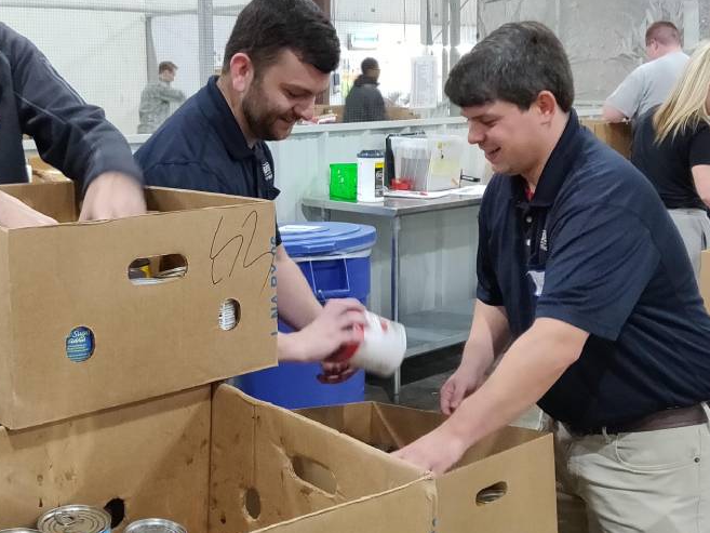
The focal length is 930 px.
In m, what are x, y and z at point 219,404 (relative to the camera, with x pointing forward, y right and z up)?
(1.25, -0.18, -0.18)

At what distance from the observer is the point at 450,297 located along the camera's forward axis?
471 centimetres

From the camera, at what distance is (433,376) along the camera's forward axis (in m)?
4.46

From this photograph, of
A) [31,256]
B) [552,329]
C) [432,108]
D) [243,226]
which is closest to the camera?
[31,256]

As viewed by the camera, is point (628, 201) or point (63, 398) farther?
point (628, 201)

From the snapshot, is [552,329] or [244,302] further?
[552,329]

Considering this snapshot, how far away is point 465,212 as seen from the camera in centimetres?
472

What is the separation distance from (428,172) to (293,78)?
2.69 meters

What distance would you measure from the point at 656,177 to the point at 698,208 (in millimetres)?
205

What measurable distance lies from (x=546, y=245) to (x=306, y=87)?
1.62 feet

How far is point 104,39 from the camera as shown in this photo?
4.75 metres

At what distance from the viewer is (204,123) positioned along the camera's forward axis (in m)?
1.55

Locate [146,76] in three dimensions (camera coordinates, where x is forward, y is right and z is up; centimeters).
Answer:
(449, -102, 93)

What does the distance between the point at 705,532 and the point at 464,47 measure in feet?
15.5

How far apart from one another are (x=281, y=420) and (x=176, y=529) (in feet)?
0.57

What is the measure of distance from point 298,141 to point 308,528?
3234mm

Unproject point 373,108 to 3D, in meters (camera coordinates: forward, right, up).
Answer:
(4.93, 0.10, 0.84)

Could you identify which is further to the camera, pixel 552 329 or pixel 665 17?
pixel 665 17

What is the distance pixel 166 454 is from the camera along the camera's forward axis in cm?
124

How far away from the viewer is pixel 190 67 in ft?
11.9

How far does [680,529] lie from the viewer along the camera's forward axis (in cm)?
162

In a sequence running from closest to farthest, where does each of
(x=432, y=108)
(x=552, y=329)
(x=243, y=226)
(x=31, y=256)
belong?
(x=31, y=256)
(x=243, y=226)
(x=552, y=329)
(x=432, y=108)

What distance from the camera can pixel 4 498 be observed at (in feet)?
3.54
